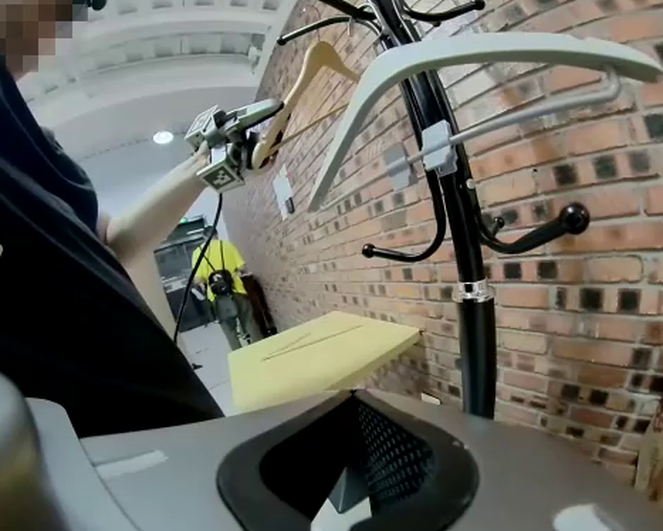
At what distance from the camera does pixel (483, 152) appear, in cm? Pixel (483, 152) sits 38.0 cm from the camera.
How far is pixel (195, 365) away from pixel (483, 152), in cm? The 3D distance between pixel (195, 365) and pixel (483, 152) comes to 365.1 cm.
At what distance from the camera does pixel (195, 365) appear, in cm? From the viewpoint of this photo, pixel (195, 365) is 265.8 cm away.
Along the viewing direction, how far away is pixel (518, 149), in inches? Relative to the camera, pixel (518, 149) sits at a depth of 12.3 in.
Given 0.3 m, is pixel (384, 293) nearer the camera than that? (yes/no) no
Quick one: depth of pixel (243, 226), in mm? Looking through the camera, pixel (243, 226) is about 3247 mm away.
